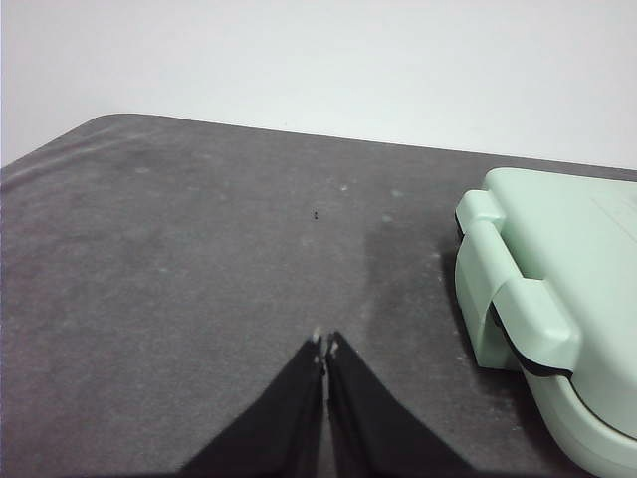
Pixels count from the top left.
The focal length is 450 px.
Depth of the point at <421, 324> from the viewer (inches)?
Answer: About 13 inches.
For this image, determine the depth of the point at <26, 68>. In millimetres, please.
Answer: 667 millimetres, roughly.
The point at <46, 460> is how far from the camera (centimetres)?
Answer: I'd say 22 centimetres.
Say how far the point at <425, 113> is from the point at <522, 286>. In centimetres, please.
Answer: I'd say 48 centimetres.
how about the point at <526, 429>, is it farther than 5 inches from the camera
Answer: yes
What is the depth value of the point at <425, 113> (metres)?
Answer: Estimated at 0.68 metres.
